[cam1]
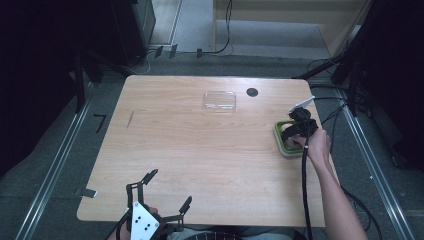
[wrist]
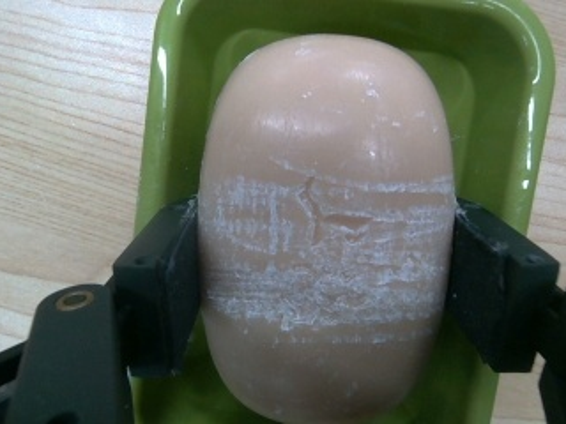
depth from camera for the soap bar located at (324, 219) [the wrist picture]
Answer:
That's 2.8 inches.
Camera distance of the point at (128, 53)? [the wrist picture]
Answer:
Depth: 4.8 inches.
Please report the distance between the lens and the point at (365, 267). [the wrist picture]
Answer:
2.9 inches or so.
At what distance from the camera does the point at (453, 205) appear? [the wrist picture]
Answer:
Somewhere near 3.1 inches.
